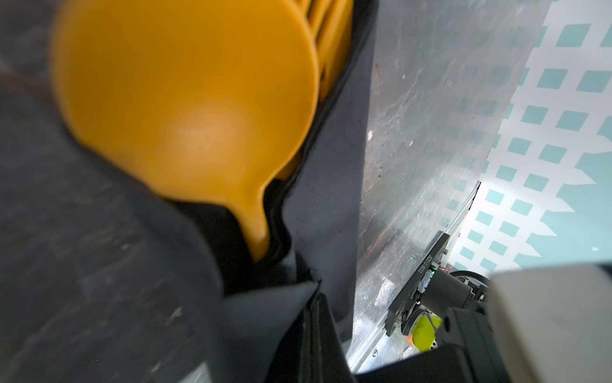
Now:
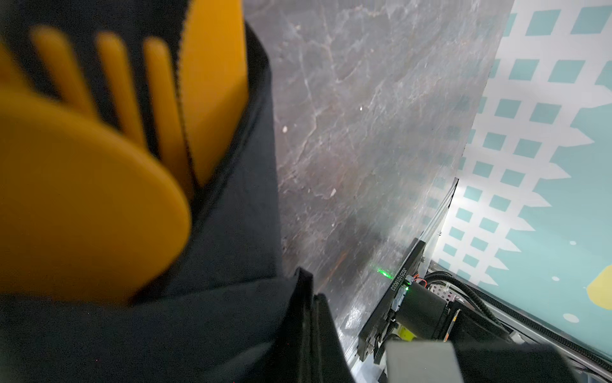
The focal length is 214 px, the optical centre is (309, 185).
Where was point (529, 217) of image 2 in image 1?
[567, 198]
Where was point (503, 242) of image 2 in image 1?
[536, 226]
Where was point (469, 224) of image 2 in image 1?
[500, 209]
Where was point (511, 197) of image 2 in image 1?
[547, 179]
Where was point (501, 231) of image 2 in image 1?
[534, 215]
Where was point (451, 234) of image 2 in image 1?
[479, 219]
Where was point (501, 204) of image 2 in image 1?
[536, 187]
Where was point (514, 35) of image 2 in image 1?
[559, 13]
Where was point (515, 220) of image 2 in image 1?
[550, 203]
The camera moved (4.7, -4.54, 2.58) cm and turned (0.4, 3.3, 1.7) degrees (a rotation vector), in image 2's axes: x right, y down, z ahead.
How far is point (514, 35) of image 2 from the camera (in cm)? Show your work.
Same point in image 1: (559, 13)
Lens distortion: small, but non-square pixels can throw off triangulation
Depth by eye ~ 35.0 cm
